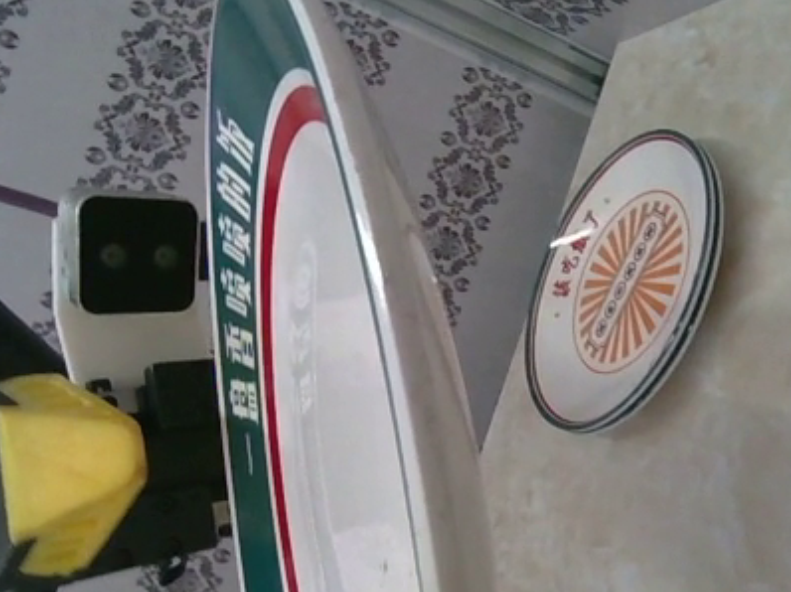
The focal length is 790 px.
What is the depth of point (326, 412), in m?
0.172
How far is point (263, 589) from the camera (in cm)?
21.3
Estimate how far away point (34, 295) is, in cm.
61.0
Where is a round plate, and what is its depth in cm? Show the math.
Location: (632, 257)
Edges: (566, 427), (684, 137)
Apparent span = sqrt((684 - 566)^2 + (427 - 137)^2) = 313 px
Actual span ≈ 19.3 cm
Depth = focal length * actual span / apparent span = 790 * 19.3 / 313 = 48.7 cm
